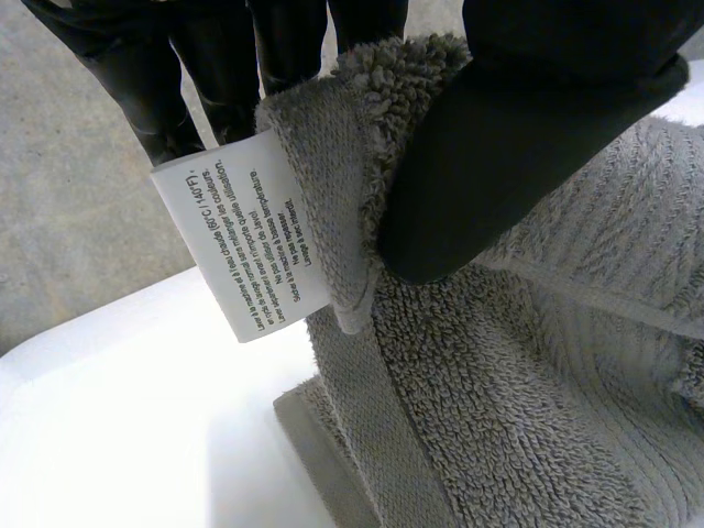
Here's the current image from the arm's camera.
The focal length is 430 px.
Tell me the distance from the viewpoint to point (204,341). About 380 millimetres from the camera.
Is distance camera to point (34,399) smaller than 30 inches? Yep
